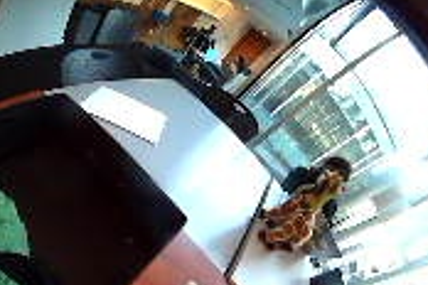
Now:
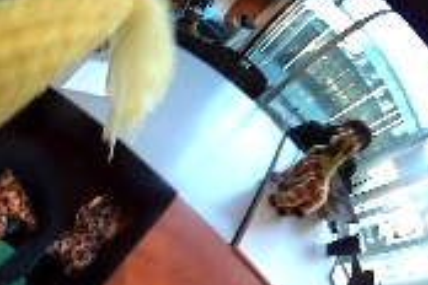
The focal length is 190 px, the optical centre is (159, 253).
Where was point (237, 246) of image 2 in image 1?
[230, 278]
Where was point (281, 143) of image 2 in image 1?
[269, 184]
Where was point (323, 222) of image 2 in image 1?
[306, 258]
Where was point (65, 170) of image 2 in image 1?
[73, 189]
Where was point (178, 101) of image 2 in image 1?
[180, 140]
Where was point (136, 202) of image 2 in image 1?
[146, 228]
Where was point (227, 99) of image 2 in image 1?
[222, 141]
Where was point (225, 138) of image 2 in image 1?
[220, 178]
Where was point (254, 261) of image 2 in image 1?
out of view
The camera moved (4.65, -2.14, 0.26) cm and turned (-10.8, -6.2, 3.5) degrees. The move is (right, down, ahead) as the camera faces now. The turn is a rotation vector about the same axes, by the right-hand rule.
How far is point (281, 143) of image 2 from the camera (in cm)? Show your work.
Match in image 1: (269, 184)
Lens distortion: too large to triangulate
Estimated depth ≈ 67.7 cm
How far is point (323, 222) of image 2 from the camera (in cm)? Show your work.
Match in image 1: (306, 258)
Lens distortion: too large to triangulate
Estimated depth ≈ 66.2 cm
